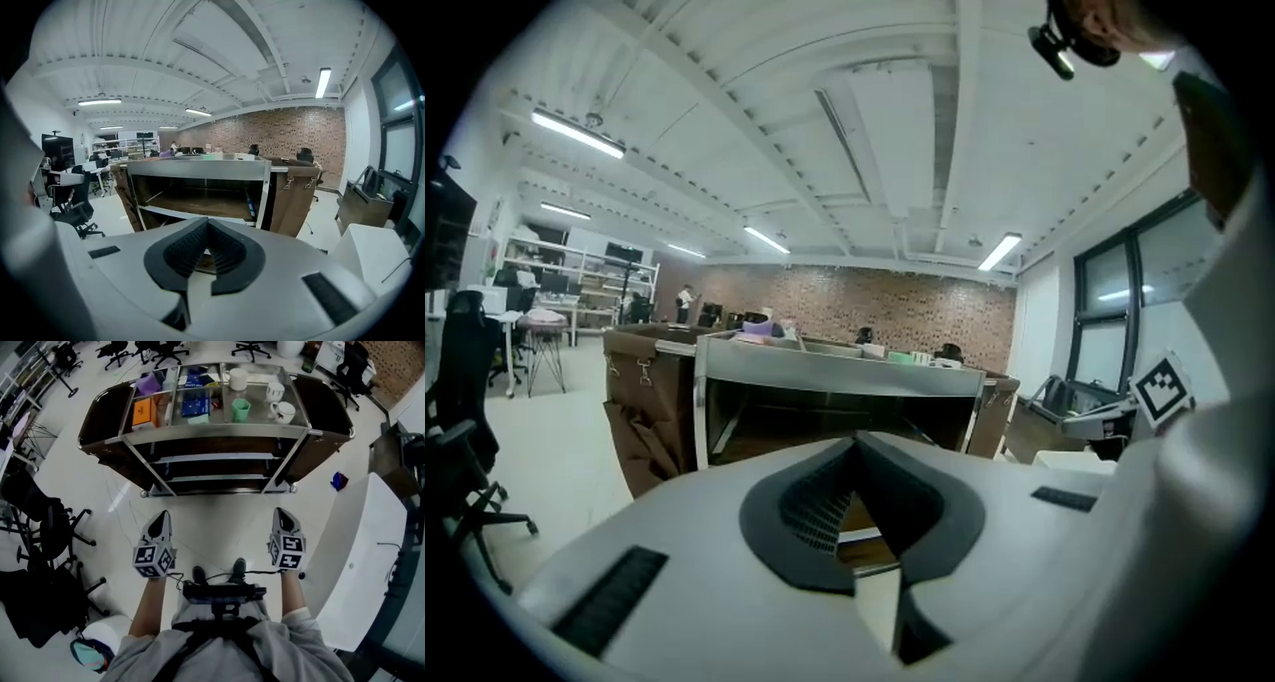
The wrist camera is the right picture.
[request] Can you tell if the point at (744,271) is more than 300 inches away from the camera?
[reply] nope
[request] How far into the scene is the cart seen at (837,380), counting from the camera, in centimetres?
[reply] 42.6 centimetres
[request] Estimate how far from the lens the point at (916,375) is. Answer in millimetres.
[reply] 483 millimetres
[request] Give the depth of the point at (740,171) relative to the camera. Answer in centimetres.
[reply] 192.0 centimetres
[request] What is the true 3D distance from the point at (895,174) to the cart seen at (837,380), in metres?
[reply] 1.929 metres
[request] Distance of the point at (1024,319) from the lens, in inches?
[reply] 116.1 inches
